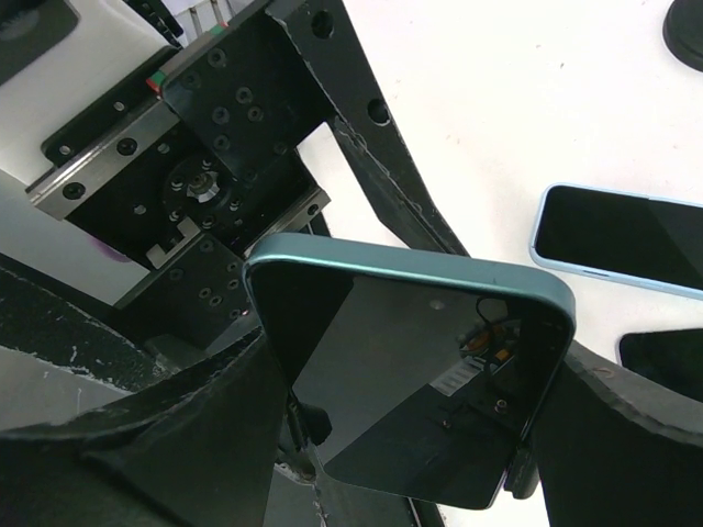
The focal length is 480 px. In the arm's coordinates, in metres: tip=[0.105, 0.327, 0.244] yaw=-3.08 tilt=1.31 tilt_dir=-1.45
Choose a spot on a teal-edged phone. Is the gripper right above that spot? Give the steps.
Teal-edged phone: at (422, 337)
Going straight down, the gripper lands at: (410, 324)
Gap right in the image ~ 0.011 m
Gap up in the image ~ -0.015 m
Image right, in the arm's axes = (cos(yaw), sin(yaw)) = (cos(-3.08), sin(-3.08)) = (-0.998, -0.062)
Image up, in the arm's axes = (-sin(yaw), cos(yaw)) = (0.062, -0.998)
Move = gap right * image right + gap up * image up = 0.011 * (-0.998, -0.062) + (-0.015) * (0.062, -0.998) = (-0.012, 0.014) m
Target = tip + move = (0.105, 0.327) + (-0.012, 0.014) = (0.093, 0.341) m
Distance to move = sqrt((-0.012)**2 + 0.014**2) = 0.018 m
Lined up (within 0.02 m)? 0.018 < 0.02, so yes
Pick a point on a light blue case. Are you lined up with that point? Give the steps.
Light blue case: at (597, 273)
Going straight down, the gripper lands at: (410, 324)
Gap right in the image ~ 0.099 m
Gap up in the image ~ 0.102 m
Image right, in the arm's axes = (cos(yaw), sin(yaw)) = (cos(-3.08), sin(-3.08)) = (-0.998, -0.062)
Image up, in the arm's axes = (-sin(yaw), cos(yaw)) = (0.062, -0.998)
Move = gap right * image right + gap up * image up = 0.099 * (-0.998, -0.062) + 0.102 * (0.062, -0.998) = (-0.092, -0.108) m
Target = tip + move = (0.105, 0.327) + (-0.092, -0.108) = (0.013, 0.219) m
Distance to move = sqrt((-0.092)**2 + (-0.108)**2) = 0.142 m
Lined up (within 0.02 m)? 0.142 >= 0.02, so no
